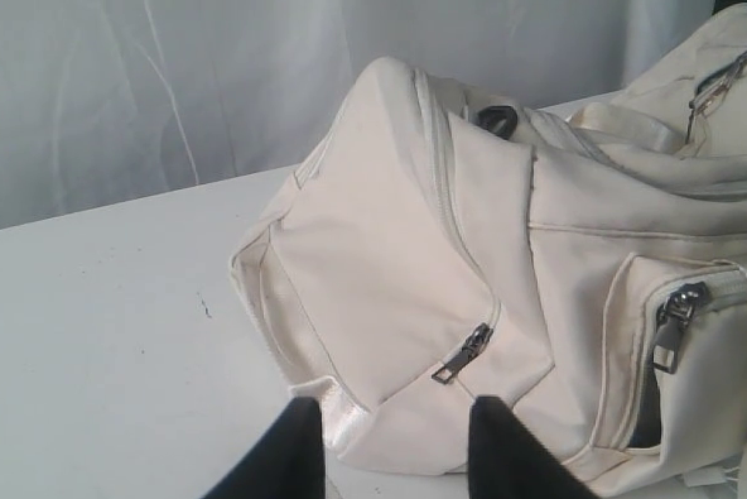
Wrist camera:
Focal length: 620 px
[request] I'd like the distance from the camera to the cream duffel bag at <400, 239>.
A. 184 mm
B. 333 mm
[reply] B
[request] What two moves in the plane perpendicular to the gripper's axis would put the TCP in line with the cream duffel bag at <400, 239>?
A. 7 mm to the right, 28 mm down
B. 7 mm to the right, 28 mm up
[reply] A
